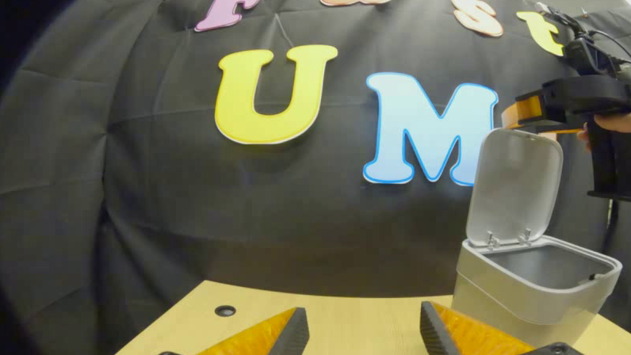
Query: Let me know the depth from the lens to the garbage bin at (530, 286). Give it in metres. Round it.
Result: ~0.17 metres
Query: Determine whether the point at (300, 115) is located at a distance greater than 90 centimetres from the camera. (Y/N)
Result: N
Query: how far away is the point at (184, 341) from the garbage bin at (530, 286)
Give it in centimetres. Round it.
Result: ~65 centimetres
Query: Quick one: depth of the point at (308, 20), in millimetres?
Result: ~659 millimetres
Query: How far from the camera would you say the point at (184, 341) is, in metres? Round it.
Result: ~0.40 metres
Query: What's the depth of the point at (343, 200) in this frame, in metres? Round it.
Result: ~0.65 metres
